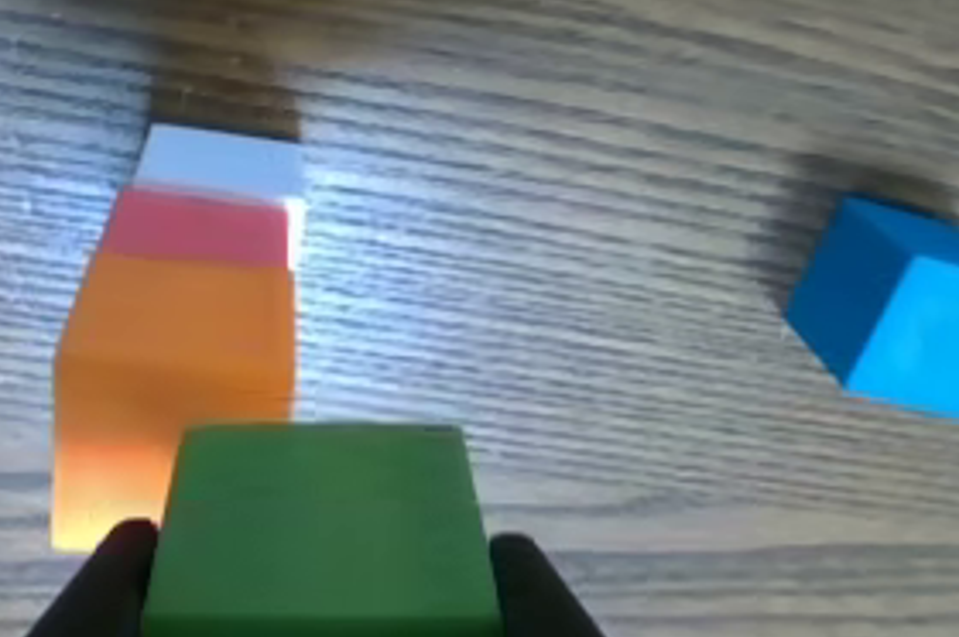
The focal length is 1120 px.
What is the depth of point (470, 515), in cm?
9.0
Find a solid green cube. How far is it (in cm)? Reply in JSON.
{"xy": [320, 631], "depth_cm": 8.0}
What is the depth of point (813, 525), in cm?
22.6
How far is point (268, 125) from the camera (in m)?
0.189
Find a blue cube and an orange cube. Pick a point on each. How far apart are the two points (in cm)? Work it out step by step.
Blue cube: at (912, 309), depth ≈ 17.8 cm
Orange cube: at (172, 354), depth ≈ 12.3 cm
Difference across the image ≈ 11.1 cm
Depth difference = 17.8 - 12.3 = 5.5 cm
Straight-line distance = √(difference across the image² + depth difference²) = √(11.1² + 5.5²) = 12.4 cm
